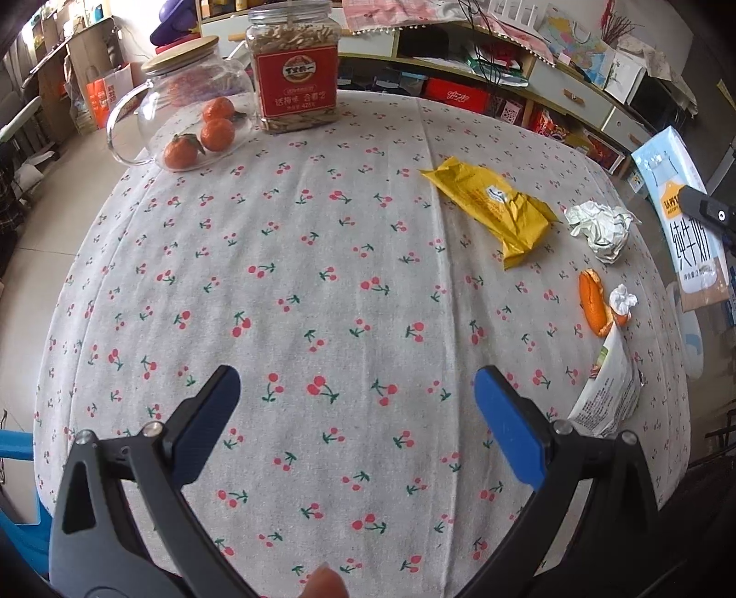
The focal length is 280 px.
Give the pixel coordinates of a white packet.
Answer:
[607,391]

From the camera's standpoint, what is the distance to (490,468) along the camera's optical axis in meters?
0.136

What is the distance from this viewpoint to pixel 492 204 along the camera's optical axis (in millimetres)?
225

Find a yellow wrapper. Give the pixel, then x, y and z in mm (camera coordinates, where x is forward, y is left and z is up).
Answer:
[497, 207], at (222, -126, 73)

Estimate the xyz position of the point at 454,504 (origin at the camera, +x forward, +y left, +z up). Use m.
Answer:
(0.123, -0.058, -0.126)

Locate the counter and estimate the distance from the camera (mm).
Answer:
[322, 285], 187 mm

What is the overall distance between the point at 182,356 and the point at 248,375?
4.9 cm

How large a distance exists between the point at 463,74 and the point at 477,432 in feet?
3.863

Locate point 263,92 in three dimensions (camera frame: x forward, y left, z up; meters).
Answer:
(0.223, 0.093, 0.197)

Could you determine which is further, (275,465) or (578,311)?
(578,311)

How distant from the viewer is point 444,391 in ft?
0.518

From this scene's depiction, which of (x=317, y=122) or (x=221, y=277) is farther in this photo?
(x=317, y=122)

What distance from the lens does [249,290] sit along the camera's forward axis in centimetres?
18.2

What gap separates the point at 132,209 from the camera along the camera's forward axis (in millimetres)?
214

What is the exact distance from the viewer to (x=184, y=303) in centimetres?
17.3

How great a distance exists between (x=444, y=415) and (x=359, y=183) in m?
0.194

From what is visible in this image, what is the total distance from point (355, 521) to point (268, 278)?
0.540 ft

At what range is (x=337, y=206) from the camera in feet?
0.725

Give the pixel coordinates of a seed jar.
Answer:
(295, 69)

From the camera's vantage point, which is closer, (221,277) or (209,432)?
(209,432)

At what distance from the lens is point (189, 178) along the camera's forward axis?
0.763ft
